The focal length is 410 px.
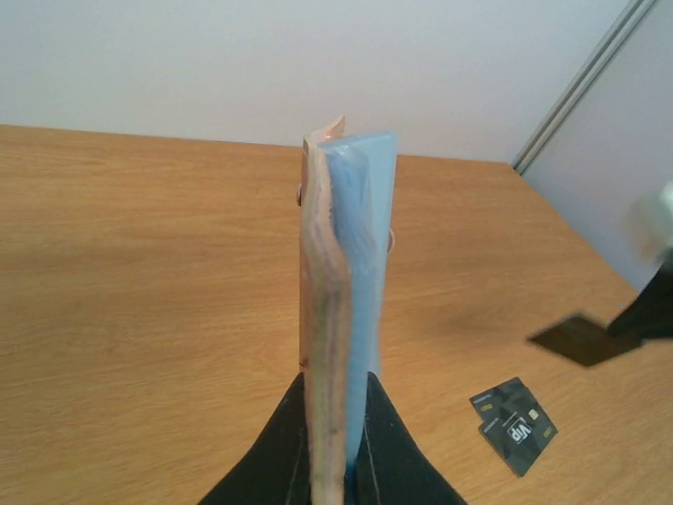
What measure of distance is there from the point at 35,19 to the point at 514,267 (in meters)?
0.676

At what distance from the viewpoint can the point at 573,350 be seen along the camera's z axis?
1.123 feet

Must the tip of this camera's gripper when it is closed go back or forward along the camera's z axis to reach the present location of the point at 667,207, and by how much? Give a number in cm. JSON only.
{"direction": "forward", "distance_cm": 14.6}

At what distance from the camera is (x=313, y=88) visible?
607 mm

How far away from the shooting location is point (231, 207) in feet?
1.680

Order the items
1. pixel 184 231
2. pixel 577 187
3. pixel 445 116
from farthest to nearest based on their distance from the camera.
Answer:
pixel 577 187 > pixel 445 116 > pixel 184 231

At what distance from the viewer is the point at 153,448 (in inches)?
11.82

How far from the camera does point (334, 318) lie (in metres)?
0.070

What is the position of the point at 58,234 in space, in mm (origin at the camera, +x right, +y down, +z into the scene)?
(-271, -15, 402)

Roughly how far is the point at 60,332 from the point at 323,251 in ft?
1.162

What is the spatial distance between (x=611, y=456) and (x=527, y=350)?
131 mm

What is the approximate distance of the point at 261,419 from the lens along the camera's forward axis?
1.120 ft

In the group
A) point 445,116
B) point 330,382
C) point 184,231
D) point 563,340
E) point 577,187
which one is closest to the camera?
point 330,382

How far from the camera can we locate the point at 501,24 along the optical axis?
25.41 inches

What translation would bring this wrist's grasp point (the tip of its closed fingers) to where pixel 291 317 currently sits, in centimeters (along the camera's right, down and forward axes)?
(-4.3, 3.6, 33.0)

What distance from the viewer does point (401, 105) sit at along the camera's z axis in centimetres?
69.1

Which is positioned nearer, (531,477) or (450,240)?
(531,477)

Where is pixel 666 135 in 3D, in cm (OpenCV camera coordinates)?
(56.4, -19.4, 69.1)

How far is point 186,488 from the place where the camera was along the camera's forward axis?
290 mm

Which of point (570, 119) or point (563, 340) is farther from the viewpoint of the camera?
point (570, 119)

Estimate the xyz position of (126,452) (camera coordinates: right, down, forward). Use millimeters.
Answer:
(-149, 146, 293)

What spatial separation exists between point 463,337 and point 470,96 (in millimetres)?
460

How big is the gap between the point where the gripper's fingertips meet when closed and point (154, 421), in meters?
0.276

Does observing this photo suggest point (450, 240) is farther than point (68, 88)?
Yes

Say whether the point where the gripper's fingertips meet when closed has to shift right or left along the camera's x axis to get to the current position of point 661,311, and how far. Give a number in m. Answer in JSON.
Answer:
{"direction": "right", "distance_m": 0.230}

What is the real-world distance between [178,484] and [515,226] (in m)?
0.641

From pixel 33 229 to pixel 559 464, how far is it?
0.568 meters
